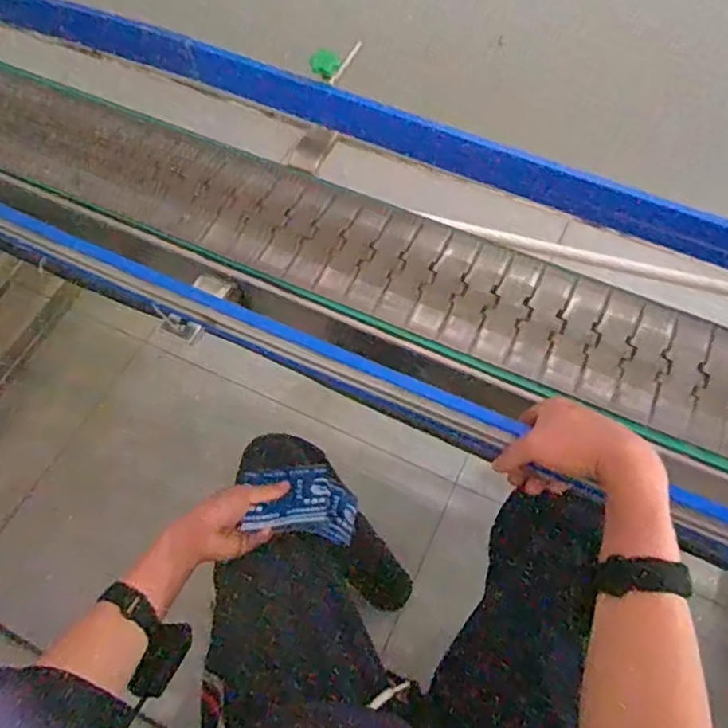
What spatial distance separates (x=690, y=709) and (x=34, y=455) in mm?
1429

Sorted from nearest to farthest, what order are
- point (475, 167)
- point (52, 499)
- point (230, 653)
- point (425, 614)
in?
point (230, 653)
point (475, 167)
point (425, 614)
point (52, 499)

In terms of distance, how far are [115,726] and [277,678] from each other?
0.18 m

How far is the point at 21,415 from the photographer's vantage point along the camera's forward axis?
1434mm

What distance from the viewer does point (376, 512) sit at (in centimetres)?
133.5

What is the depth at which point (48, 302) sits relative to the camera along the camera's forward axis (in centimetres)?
148.7

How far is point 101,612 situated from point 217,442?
89.0 cm

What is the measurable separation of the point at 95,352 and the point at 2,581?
0.54m

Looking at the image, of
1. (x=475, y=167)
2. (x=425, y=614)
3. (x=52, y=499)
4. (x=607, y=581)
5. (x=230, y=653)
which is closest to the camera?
(x=607, y=581)

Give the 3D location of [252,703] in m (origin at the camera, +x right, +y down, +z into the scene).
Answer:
(-0.110, 0.335, 0.599)

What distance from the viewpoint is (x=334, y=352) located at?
2.253ft

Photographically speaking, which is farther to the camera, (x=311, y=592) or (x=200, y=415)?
(x=200, y=415)

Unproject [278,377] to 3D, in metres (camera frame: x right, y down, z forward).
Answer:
(-0.206, 0.033, 1.461)

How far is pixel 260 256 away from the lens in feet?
2.38

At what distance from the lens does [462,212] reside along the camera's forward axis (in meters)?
0.84

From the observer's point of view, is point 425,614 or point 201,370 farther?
point 201,370

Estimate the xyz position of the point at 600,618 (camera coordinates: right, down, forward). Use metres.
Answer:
(0.172, 0.185, 0.442)

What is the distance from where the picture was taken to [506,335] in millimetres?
672

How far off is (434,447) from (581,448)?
2.860ft

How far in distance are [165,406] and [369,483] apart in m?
0.53

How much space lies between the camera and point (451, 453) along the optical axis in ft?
4.40

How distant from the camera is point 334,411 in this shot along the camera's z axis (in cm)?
140.9

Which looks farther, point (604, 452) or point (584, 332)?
point (584, 332)
